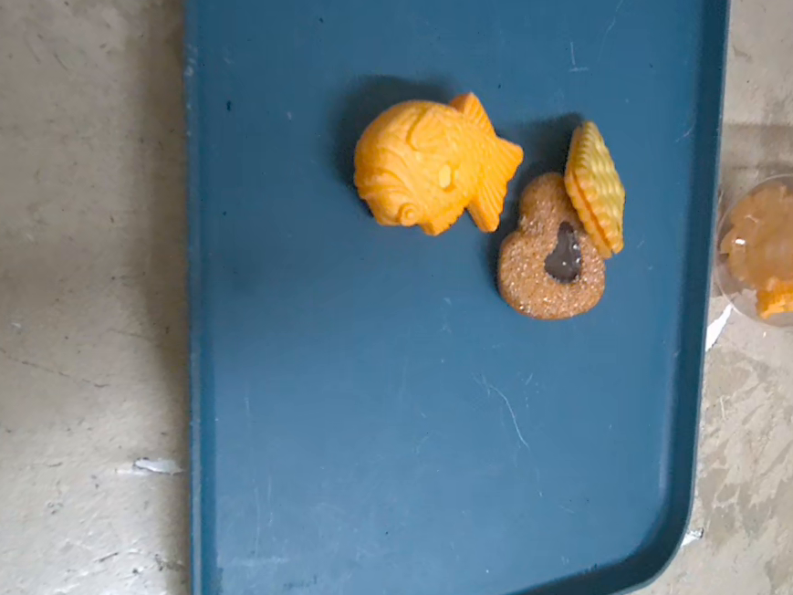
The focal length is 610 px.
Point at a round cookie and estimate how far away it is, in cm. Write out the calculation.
Position in the image: (552, 264)
Edge pixels: (520, 213), (571, 316)
Size in pixels = sqrt((571 - 520)^2 + (316 - 213)^2) = 115 px
Actual size ≈ 4.0 cm
Depth = focal length * actual size / size in pixels = 610 * 4.0 / 115 = 21.2 cm
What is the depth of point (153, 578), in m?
0.17
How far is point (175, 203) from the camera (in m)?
0.16
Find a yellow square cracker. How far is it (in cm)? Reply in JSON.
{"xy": [594, 188], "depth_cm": 20.4}
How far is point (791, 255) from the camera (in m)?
0.28
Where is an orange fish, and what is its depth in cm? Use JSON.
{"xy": [436, 165], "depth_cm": 17.8}
